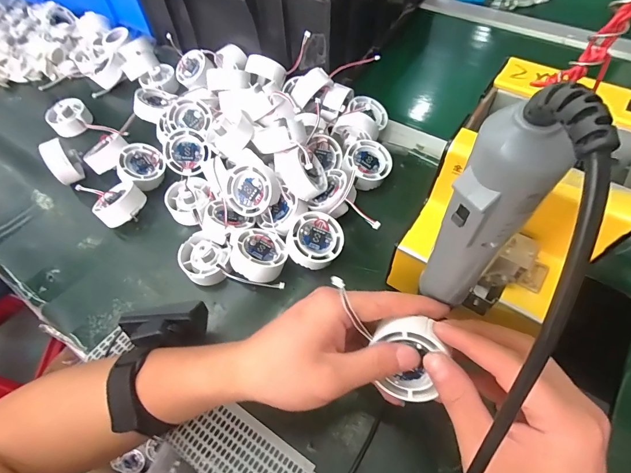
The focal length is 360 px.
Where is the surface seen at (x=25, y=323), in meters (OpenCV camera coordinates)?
(-1.052, 0.317, 1.233)

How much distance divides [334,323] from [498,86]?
0.236 meters

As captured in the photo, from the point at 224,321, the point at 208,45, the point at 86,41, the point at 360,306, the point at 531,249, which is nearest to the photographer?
the point at 360,306

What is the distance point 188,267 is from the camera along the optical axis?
0.371 m

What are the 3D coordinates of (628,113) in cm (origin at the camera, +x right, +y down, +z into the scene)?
(22.6, -8.9, 27.5)

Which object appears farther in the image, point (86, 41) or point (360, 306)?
point (86, 41)

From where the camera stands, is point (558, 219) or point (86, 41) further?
point (86, 41)

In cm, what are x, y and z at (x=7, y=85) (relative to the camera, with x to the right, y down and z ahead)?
(-52.3, -25.6, 58.0)

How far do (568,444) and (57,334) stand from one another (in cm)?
42.7

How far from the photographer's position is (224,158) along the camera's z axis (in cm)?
40.6

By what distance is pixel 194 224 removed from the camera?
407mm

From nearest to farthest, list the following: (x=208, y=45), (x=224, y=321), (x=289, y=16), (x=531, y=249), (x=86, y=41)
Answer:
(x=531, y=249)
(x=224, y=321)
(x=289, y=16)
(x=208, y=45)
(x=86, y=41)

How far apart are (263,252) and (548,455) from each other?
25.9cm

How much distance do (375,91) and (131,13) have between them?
1.407ft

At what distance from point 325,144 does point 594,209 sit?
13.49 inches

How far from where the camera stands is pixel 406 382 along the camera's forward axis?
24.6 centimetres

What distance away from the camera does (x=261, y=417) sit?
0.296 m

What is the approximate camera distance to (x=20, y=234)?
417mm

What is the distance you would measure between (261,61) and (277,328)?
0.374 m

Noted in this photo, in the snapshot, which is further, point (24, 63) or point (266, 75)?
point (24, 63)

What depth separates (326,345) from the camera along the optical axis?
22.5 cm

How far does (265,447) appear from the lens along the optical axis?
28.7 cm

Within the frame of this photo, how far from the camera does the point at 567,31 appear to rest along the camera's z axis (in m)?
0.593
